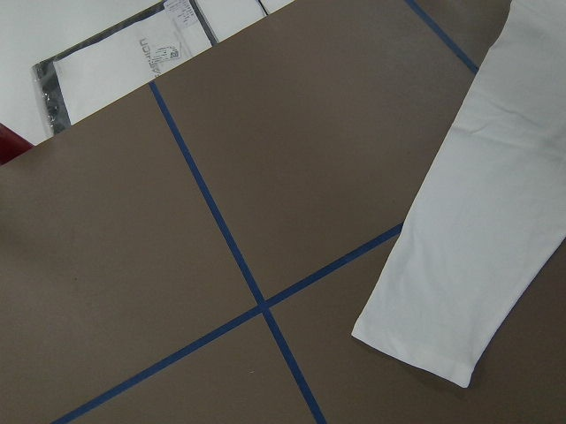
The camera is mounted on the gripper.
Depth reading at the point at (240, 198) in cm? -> 55.2 cm.
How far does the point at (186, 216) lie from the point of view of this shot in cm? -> 55.5 cm.
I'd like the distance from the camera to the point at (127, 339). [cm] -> 51.3 cm.
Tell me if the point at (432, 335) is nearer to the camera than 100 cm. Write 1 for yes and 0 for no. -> 1
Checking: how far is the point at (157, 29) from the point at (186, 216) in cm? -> 42.4 cm.
